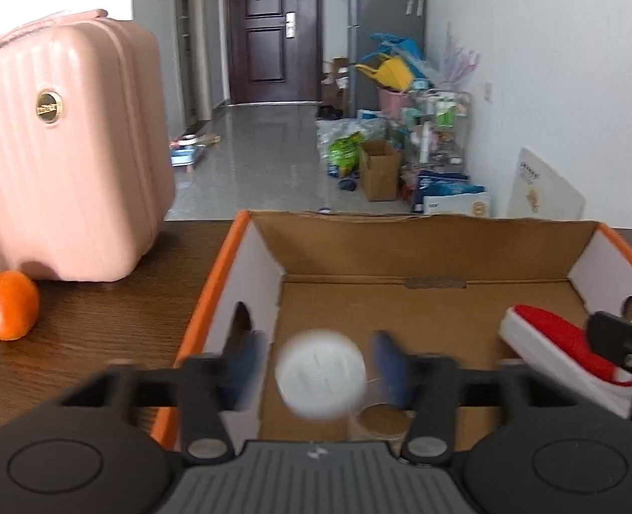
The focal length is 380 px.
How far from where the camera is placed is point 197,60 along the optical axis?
3.235 metres

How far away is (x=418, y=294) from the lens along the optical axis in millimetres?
311

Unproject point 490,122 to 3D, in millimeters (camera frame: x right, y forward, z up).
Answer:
(769, 1459, 587)

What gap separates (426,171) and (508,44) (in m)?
0.759

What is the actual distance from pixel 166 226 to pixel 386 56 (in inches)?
90.75

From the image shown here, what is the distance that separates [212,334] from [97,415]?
0.429 ft

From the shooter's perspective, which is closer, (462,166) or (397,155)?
(462,166)

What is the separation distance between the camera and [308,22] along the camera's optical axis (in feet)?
12.152

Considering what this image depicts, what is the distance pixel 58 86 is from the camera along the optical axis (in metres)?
0.202

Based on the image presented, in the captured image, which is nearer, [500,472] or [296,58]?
[500,472]

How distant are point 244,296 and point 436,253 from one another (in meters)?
0.162

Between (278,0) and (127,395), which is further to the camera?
(278,0)

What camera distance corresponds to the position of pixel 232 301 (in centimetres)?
22.5

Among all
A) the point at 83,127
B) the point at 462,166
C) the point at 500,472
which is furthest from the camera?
the point at 462,166

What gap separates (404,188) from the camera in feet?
6.639

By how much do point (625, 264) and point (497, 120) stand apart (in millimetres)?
1386

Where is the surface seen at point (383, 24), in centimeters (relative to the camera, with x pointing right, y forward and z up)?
(48.6, 230.8, 166.6)

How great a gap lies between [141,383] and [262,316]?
0.178 m

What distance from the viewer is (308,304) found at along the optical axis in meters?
0.302

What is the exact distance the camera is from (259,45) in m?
3.867

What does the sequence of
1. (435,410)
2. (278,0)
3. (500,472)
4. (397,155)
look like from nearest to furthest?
(500,472)
(435,410)
(397,155)
(278,0)

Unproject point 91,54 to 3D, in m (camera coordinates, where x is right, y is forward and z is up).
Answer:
(-0.159, 0.202, 0.141)

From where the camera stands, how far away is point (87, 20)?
212 millimetres
